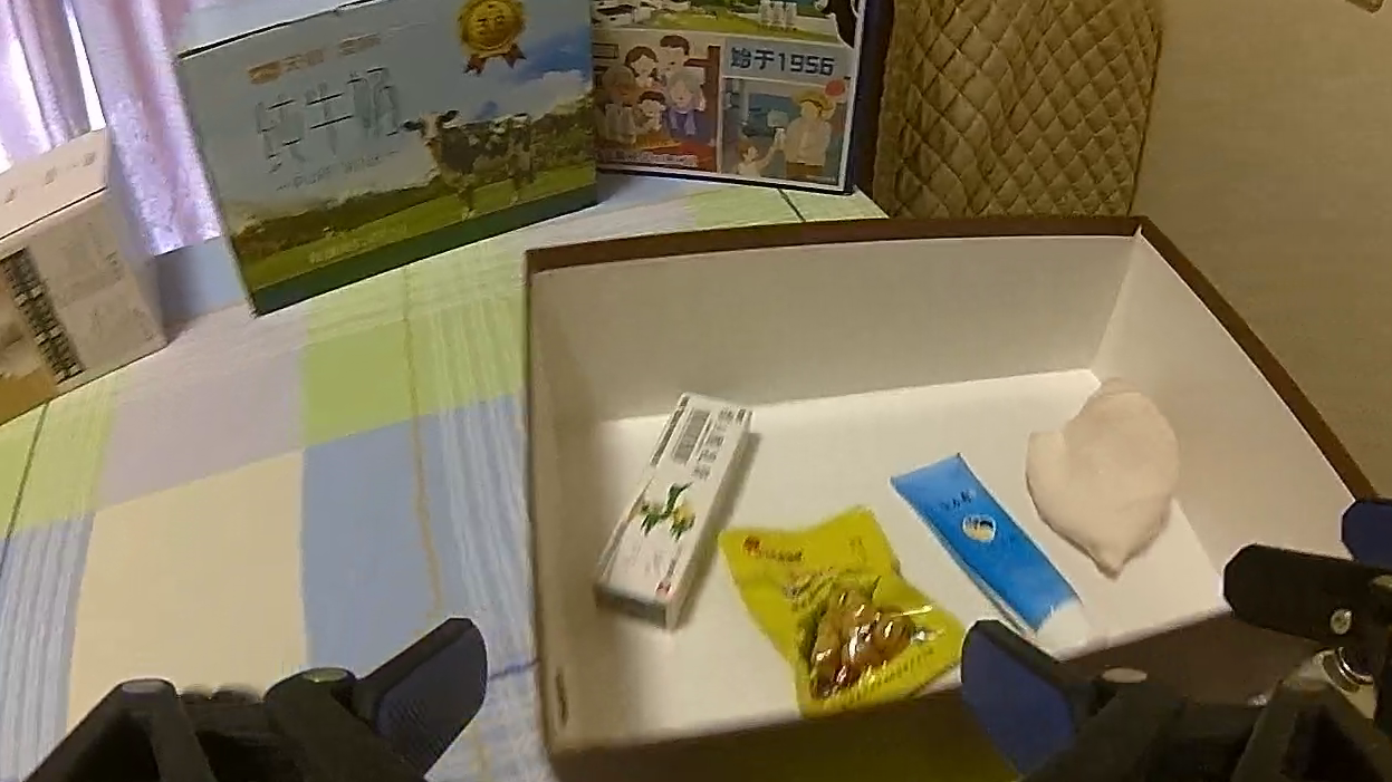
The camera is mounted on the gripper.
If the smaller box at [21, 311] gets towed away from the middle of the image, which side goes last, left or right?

Right.

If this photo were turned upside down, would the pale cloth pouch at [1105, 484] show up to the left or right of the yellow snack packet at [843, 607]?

Left.

